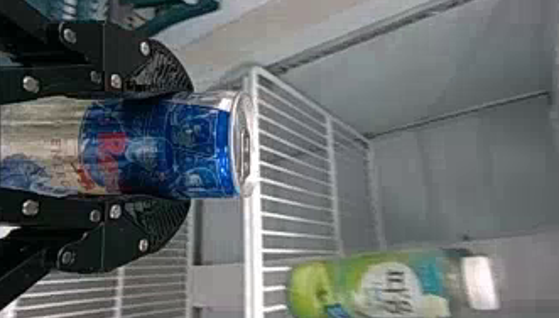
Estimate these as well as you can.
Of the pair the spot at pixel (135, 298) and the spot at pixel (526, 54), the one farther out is the spot at pixel (135, 298).
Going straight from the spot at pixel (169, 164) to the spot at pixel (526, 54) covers 423 millimetres.
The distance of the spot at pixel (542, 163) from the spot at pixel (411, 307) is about 361 millimetres.
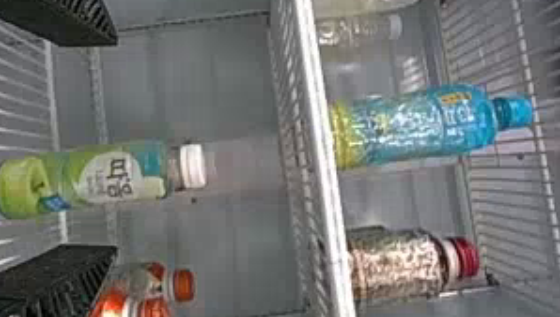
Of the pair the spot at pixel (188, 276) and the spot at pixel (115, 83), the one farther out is the spot at pixel (115, 83).
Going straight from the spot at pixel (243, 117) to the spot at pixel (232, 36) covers 132 millimetres.
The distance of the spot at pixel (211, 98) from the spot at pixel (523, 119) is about 435 millimetres.
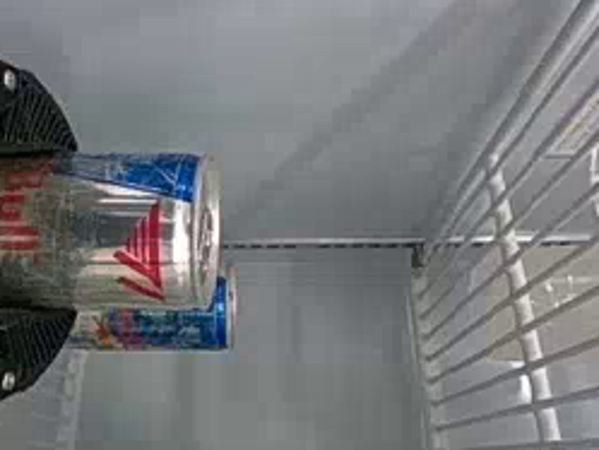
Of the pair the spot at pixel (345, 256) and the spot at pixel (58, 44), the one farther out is the spot at pixel (345, 256).
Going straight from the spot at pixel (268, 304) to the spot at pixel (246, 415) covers 92 millimetres.
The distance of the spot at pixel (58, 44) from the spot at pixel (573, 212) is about 230 millimetres.
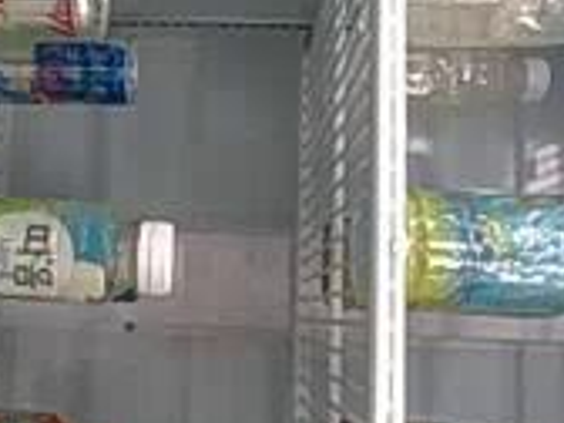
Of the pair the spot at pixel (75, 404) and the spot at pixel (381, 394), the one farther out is the spot at pixel (75, 404).
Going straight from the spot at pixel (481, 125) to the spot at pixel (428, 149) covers 54 millimetres.
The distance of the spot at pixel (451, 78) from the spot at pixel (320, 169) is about 122 millimetres.
